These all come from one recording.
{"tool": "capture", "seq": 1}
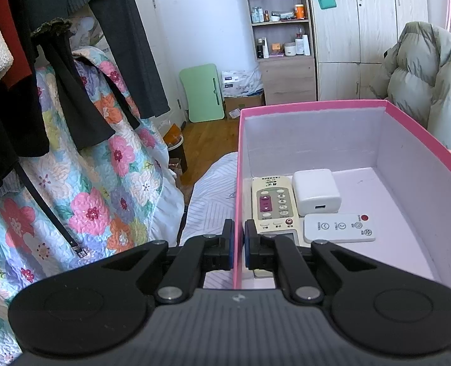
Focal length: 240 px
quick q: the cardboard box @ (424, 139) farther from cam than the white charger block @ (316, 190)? No.
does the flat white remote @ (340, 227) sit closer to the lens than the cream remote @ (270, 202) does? Yes.
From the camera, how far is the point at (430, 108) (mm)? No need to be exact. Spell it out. Six hundred fourteen millimetres.
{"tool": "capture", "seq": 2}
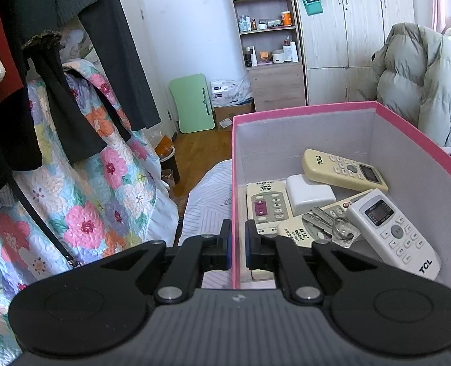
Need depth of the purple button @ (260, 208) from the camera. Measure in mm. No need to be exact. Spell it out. Two hundred seventy-two millimetres.
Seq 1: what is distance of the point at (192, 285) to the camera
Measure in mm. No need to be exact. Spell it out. Sixty-seven millimetres.
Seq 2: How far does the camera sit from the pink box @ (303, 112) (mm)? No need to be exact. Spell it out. Two hundred seventy millimetres.
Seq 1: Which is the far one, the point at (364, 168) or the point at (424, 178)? The point at (364, 168).
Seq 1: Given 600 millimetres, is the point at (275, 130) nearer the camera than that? Yes.
